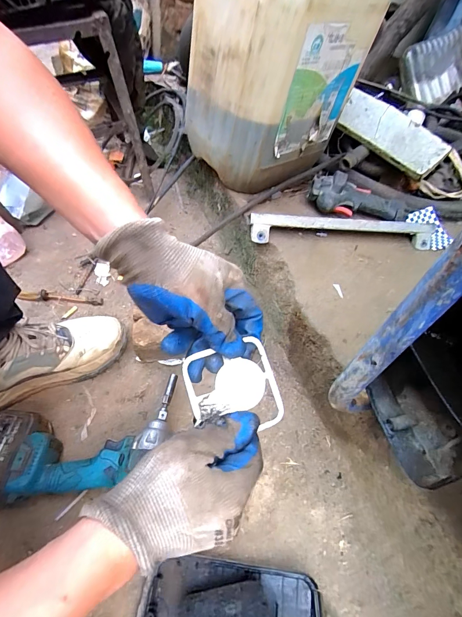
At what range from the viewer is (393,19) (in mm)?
656

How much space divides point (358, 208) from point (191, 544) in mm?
581

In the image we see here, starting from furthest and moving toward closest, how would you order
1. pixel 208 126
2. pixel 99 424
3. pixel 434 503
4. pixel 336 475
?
pixel 208 126 → pixel 99 424 → pixel 336 475 → pixel 434 503

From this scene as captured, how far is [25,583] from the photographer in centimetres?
18.6

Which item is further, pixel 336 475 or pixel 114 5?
pixel 114 5

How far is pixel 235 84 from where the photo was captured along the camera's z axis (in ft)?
1.576

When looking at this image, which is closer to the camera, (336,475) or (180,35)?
(336,475)

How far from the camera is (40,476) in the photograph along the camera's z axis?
0.419 meters

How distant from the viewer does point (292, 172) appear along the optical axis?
642 mm

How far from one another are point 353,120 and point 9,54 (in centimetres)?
58.0

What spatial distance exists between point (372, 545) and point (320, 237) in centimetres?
45.9

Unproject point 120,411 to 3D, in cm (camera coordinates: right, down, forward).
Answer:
(-17.6, 16.4, 51.7)

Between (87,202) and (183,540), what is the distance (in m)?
0.242

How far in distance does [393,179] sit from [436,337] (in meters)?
0.511

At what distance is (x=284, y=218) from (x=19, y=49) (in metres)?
0.399

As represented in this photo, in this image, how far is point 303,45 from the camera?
416 millimetres

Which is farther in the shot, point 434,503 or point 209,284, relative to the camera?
point 434,503

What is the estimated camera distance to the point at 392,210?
599 mm

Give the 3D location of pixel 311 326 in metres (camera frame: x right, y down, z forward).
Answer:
(0.119, 0.026, 0.477)

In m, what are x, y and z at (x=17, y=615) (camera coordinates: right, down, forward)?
(-0.115, 0.166, 0.175)

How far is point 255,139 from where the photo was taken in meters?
0.512

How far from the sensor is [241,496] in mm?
219

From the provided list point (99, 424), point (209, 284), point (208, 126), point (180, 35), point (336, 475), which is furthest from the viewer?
point (180, 35)
